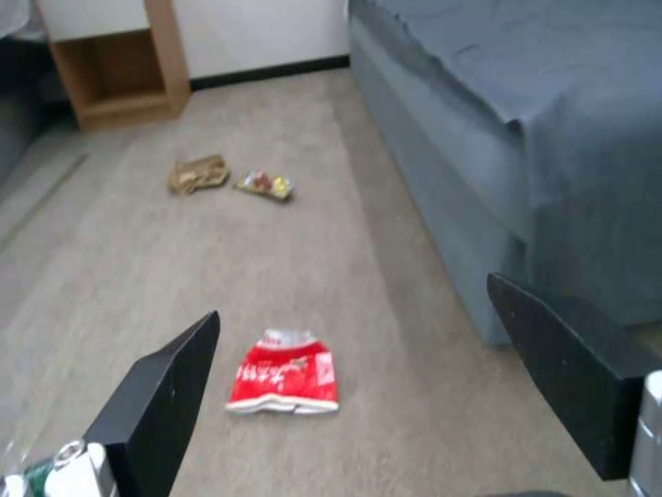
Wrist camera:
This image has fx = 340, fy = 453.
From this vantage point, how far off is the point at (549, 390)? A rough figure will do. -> 10 cm.
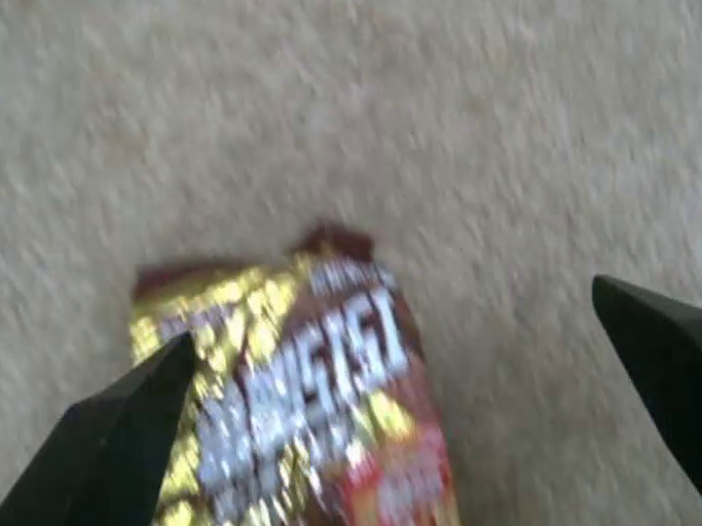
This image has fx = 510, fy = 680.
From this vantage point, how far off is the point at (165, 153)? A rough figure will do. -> 15 cm.
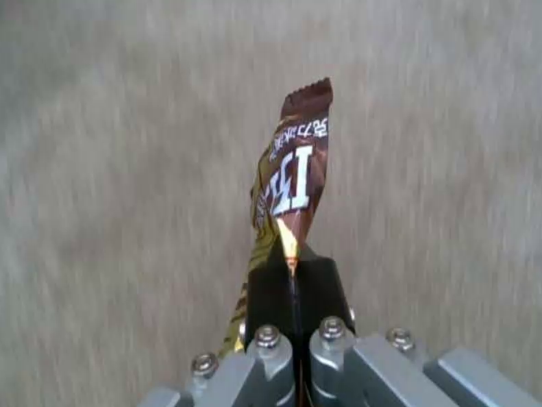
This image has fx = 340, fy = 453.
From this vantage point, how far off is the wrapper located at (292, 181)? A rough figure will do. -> 11 cm.
